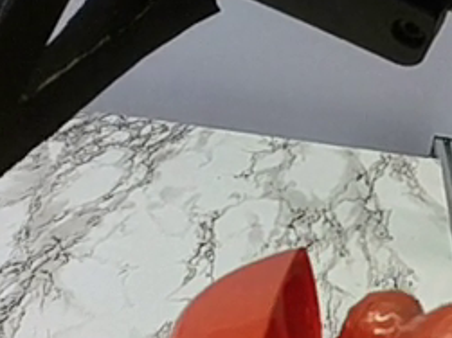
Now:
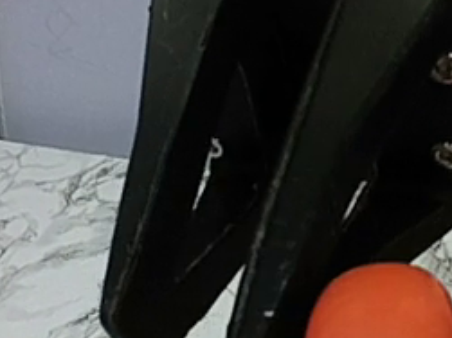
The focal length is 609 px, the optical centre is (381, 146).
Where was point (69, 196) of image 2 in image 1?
out of view
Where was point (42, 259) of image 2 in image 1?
out of view
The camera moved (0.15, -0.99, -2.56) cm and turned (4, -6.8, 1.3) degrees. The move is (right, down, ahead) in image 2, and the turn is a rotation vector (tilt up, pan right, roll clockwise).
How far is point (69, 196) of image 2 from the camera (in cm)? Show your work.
Match in image 1: out of view, so can't triangulate
Depth ≈ 61.0 cm
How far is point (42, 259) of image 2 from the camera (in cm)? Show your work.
Match in image 1: out of view, so can't triangulate
Depth ≈ 50.3 cm
